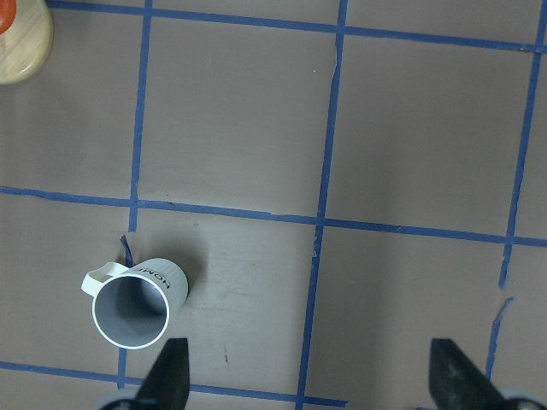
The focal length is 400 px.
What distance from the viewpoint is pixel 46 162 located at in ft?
1.671

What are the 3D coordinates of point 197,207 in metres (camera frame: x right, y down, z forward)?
(-0.101, 0.002, 0.509)

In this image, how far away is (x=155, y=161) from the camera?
0.506 m

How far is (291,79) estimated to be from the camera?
494mm

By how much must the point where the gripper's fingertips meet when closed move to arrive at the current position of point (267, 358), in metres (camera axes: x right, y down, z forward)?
(-0.024, 0.142, 0.361)

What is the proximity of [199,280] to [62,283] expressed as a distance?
18.1 cm

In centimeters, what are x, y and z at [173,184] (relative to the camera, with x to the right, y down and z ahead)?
(-13.1, -2.9, 50.8)

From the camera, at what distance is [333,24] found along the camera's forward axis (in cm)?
48.8

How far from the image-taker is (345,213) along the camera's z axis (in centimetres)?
50.5

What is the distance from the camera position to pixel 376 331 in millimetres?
515

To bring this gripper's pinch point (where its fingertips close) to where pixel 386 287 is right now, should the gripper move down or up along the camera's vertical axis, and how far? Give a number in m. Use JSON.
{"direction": "down", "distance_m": 0.047}

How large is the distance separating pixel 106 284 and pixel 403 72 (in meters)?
0.428

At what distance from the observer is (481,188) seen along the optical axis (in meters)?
0.498

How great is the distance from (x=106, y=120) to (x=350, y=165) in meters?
0.315

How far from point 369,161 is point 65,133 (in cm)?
38.9

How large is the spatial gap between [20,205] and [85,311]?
16.2cm

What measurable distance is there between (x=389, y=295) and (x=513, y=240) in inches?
6.73

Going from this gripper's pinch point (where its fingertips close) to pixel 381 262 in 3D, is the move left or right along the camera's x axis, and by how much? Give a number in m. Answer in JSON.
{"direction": "right", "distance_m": 0.123}

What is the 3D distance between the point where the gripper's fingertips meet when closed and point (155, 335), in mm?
323

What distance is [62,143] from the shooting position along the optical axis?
507 mm

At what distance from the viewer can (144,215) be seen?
512 mm

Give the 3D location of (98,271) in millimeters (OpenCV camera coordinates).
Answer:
(-217, 79, 486)
